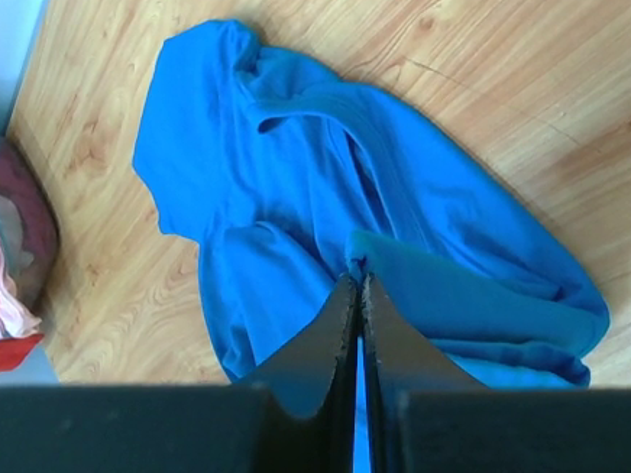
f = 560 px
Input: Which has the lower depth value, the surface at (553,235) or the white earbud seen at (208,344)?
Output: No white earbud in view, so I can't say.
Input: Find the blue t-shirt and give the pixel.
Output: (300,195)
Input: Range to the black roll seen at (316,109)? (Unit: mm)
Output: There isn't a black roll in this view.
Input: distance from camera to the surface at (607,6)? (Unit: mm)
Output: Maybe 246mm.
